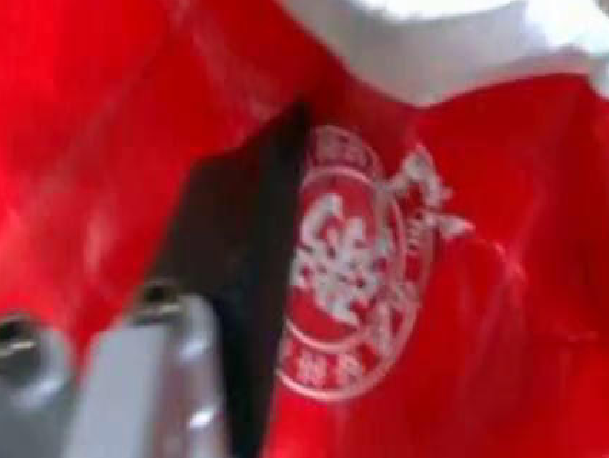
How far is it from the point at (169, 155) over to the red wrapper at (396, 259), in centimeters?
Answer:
Somewhere around 4.4 centimeters.
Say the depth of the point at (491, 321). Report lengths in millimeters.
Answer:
Roughly 129 millimeters.
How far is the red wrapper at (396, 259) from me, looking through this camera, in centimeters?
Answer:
It's about 13.3 centimeters away.
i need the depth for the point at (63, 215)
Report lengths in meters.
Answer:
Estimated at 0.125 meters.
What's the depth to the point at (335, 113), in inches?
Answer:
Looks like 5.3 inches.
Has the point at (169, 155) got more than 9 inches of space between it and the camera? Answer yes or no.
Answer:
no
